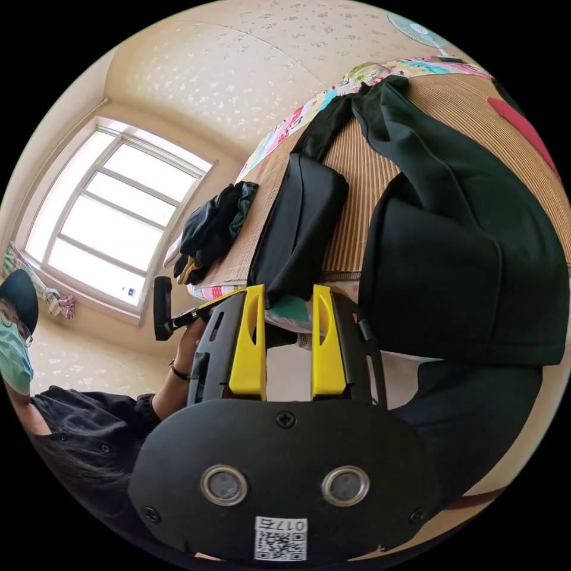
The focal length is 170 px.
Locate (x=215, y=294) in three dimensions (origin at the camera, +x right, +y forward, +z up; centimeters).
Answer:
(-24.1, 53.9, -1.5)

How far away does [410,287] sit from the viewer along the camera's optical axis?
123 millimetres

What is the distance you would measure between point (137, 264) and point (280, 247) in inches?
71.71

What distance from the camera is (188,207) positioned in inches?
56.45

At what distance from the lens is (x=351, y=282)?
0.18 metres

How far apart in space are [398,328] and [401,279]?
0.04 meters

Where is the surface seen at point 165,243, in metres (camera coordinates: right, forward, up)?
(-1.198, 1.365, 0.458)

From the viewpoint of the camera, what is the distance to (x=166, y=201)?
55.76 inches

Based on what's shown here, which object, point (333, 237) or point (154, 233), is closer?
point (333, 237)

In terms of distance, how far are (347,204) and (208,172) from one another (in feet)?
6.49

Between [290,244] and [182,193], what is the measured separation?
6.669 ft

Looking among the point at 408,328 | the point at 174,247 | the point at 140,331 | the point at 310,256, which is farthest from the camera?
the point at 140,331

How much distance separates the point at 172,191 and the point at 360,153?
207.8 cm

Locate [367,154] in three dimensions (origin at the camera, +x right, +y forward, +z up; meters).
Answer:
(0.156, 0.228, 0.255)

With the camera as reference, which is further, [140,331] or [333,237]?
[140,331]

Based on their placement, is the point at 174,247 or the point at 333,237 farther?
the point at 174,247

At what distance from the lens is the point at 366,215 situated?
191 mm

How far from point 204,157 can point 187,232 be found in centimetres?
164.3

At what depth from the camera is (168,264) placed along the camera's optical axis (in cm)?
72.0

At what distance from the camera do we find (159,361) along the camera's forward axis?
130.7 cm

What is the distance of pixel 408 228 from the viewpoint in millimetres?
122

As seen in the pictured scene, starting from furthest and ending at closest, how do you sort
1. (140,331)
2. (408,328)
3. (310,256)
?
1. (140,331)
2. (310,256)
3. (408,328)

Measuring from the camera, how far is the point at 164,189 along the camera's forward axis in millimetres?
1394
